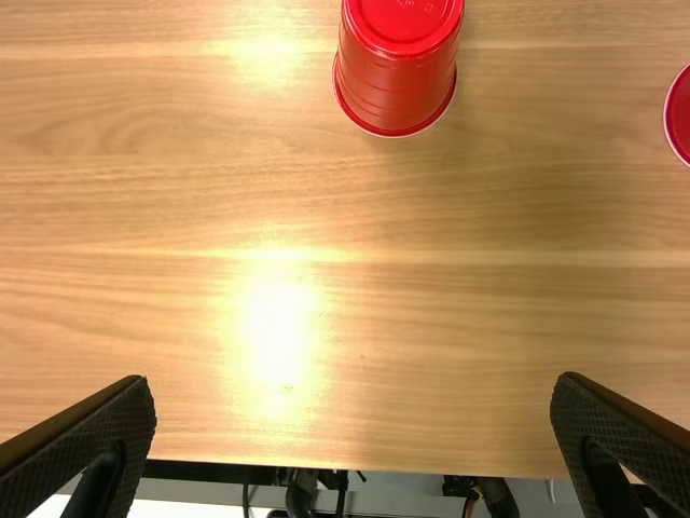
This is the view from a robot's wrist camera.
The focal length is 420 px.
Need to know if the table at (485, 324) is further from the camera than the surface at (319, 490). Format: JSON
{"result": false}
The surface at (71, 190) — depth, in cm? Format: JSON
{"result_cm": 34.7}
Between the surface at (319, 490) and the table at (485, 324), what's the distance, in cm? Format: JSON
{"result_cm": 21.8}
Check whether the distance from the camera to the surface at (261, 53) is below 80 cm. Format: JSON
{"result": true}
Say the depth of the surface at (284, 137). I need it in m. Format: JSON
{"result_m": 0.335}
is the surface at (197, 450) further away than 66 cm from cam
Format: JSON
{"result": false}
